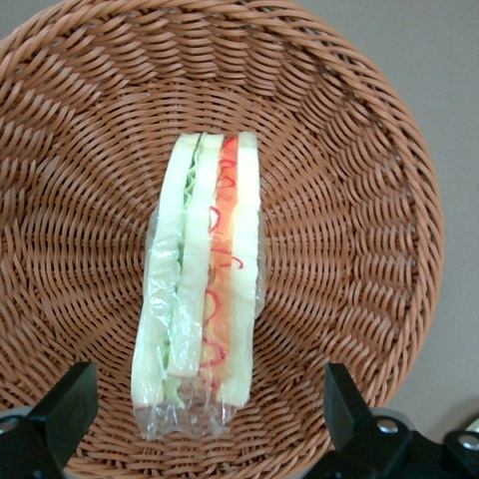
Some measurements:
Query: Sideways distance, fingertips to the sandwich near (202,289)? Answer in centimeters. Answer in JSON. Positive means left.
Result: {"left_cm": 0.5}
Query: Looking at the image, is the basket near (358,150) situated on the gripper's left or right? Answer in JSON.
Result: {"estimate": "right"}
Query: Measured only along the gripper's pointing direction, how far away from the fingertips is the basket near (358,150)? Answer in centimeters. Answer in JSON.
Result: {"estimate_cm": 8.2}
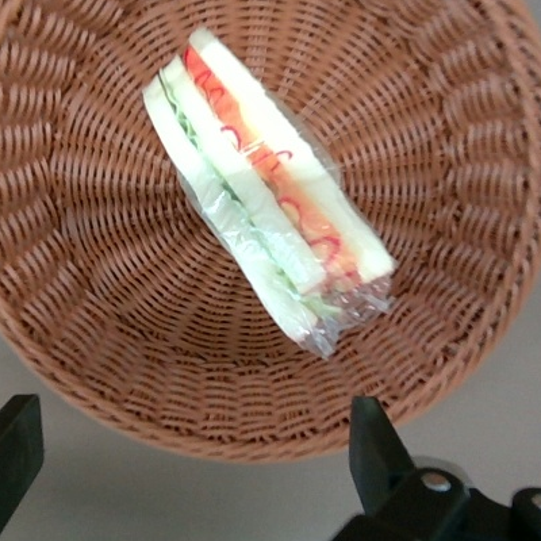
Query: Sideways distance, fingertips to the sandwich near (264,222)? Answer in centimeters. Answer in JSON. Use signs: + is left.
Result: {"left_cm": -2.2}
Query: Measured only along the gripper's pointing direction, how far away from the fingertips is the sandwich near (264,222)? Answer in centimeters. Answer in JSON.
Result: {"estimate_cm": 4.1}
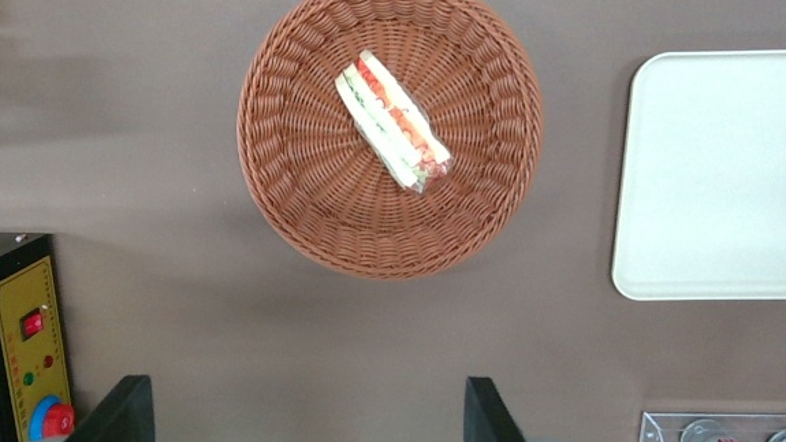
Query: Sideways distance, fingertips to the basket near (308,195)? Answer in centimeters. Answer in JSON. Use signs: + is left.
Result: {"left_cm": 3.3}
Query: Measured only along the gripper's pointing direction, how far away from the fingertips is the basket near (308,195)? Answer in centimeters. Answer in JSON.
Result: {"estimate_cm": 41.5}
